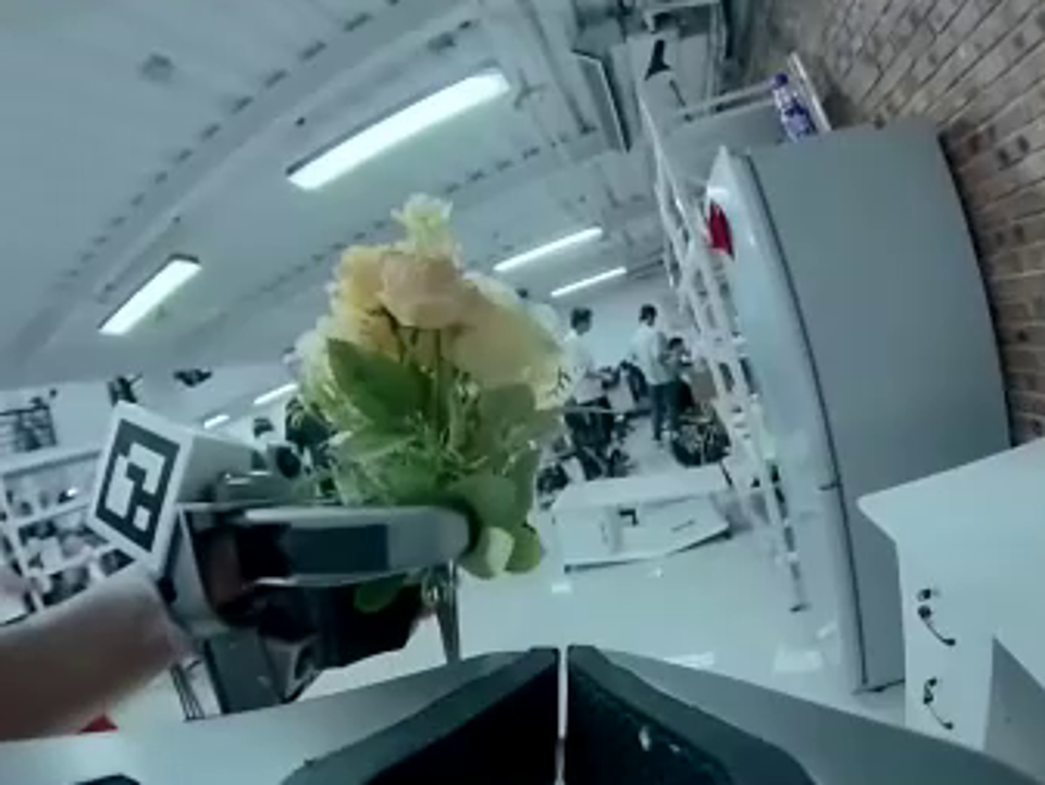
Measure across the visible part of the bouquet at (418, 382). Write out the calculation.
True span ≈ 12.9 cm
Endpoints: (331, 285), (532, 509)
Apparent span = √((532 − 331)² + (509 − 285)²) = 301 px
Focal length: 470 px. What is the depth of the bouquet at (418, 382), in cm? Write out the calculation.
Distance = focal length × true span / apparent span = 470 × 12.9 / 301 = 20.1 cm
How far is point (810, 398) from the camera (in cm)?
100.6
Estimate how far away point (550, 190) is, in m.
3.679
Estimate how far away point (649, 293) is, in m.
3.789
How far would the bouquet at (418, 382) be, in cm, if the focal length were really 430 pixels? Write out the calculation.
Distance = focal length × true span / apparent span = 430 × 12.9 / 301 = 18.4 cm
